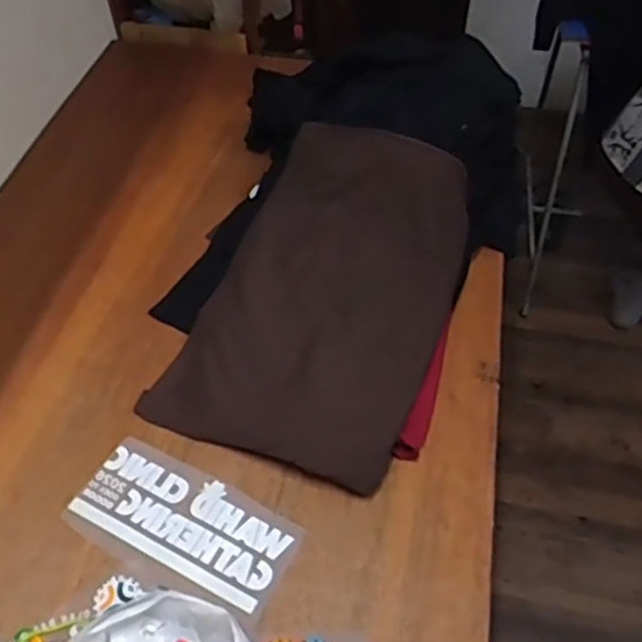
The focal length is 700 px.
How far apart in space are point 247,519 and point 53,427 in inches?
11.96

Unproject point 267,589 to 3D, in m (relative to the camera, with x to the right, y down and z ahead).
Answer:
(-0.063, 0.313, 0.814)

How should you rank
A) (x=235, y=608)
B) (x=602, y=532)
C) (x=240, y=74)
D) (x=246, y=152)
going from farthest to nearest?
(x=602, y=532) > (x=240, y=74) > (x=246, y=152) > (x=235, y=608)

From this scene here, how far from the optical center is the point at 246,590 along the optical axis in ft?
2.671

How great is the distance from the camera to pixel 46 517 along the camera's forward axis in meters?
0.873

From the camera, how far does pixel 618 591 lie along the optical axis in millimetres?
1601

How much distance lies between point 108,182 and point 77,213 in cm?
9.1

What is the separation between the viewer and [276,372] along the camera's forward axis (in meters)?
0.975

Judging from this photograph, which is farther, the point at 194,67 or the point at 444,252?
the point at 194,67

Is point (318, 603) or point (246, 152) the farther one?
point (246, 152)

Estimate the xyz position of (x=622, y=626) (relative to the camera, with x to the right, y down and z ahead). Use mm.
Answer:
(674, 683, 1554)

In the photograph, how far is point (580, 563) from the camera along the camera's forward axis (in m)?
1.633

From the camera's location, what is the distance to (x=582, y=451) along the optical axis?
1.809 meters

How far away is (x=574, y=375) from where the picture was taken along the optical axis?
1.958 meters

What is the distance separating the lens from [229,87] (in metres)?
1.449

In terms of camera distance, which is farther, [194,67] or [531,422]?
[531,422]

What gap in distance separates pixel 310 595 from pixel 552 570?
1.017 meters

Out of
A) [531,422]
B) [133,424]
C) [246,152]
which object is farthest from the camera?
[531,422]

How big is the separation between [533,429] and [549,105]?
1071 mm

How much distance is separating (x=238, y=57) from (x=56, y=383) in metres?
0.901

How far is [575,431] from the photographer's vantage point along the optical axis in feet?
6.011

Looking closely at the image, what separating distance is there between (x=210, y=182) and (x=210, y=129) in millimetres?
146

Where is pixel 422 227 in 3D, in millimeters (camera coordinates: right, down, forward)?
(149, -137, 1019)
